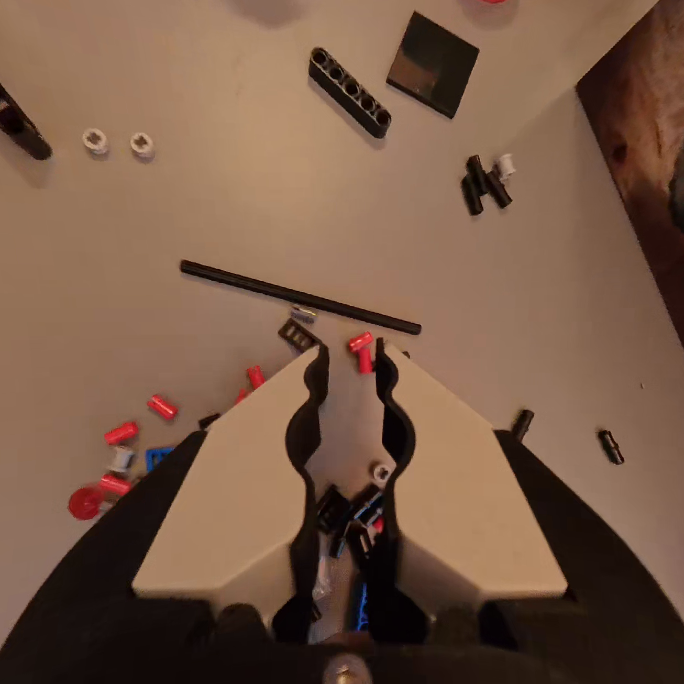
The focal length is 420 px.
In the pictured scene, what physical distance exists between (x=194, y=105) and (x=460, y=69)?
0.11 meters

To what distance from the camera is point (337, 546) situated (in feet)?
0.51

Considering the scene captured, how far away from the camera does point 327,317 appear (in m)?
0.17

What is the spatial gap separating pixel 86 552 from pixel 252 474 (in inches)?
1.14

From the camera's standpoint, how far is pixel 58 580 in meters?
0.06

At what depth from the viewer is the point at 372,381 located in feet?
0.56

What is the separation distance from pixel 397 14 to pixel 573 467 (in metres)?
0.21

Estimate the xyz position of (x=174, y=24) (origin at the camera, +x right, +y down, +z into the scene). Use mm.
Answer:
(-62, -116, 175)

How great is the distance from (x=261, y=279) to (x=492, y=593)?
137mm

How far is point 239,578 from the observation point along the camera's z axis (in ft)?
0.20

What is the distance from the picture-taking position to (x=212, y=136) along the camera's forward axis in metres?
0.17

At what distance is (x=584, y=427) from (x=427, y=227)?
115 millimetres

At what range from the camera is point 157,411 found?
5.96 inches

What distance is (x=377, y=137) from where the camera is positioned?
18.4 cm

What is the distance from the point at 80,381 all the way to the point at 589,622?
163mm

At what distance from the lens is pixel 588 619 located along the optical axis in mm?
54

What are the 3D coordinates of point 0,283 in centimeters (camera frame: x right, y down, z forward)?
(-11.7, -1.8, 15.2)

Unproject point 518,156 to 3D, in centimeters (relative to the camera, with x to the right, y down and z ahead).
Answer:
(7.9, -8.0, 19.6)
